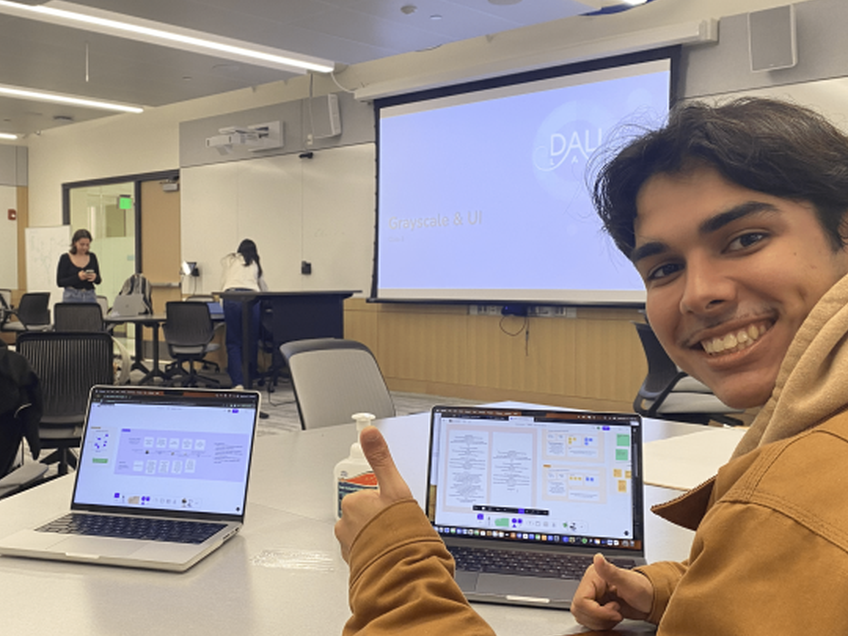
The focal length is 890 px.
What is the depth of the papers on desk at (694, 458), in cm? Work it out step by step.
Opposite edges: (643, 455), (745, 432)
Physical size ≈ 25.4 cm
Size in the image = √((745 − 643)² + (455 − 432)²) = 105 px
Depth = focal length × physical size / size in the image = 890 × 25.4 / 105 = 215.3 cm
